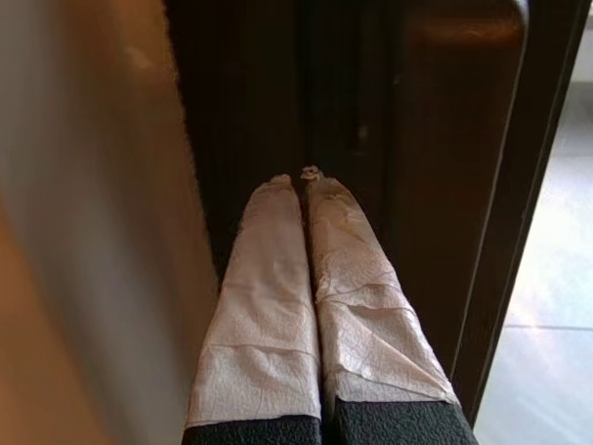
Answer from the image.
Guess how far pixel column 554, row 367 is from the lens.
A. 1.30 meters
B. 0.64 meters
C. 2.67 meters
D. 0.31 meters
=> A.
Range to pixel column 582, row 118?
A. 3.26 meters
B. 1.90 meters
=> B.
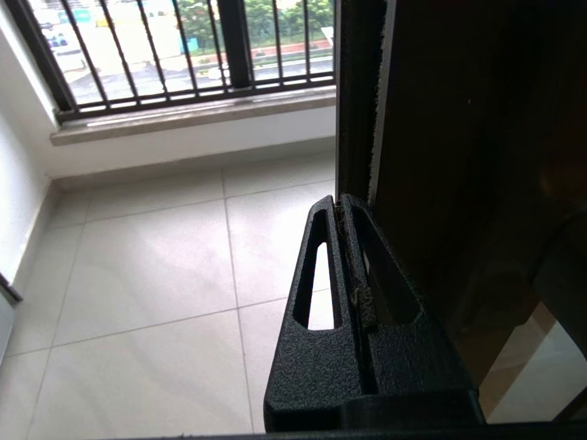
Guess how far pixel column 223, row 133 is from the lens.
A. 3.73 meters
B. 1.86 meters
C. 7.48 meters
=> B.
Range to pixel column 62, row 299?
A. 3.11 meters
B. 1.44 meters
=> B.
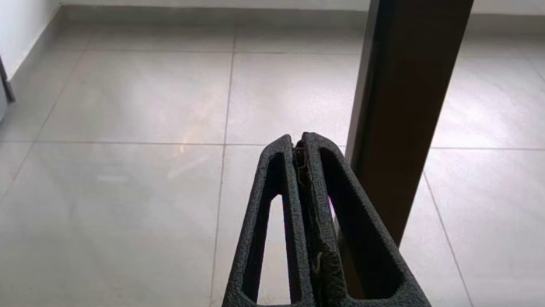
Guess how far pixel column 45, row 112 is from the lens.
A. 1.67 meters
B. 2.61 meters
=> A.
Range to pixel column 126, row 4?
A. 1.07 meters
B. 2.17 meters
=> B.
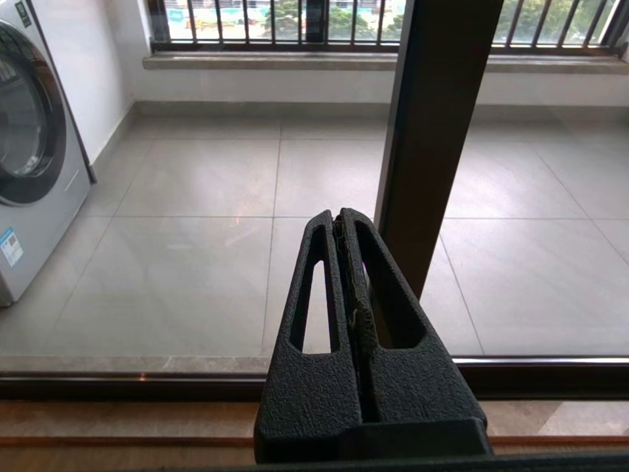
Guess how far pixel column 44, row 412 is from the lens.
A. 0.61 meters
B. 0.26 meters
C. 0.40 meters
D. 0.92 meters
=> D.
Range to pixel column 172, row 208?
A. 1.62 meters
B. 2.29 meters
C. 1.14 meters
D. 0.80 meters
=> A.
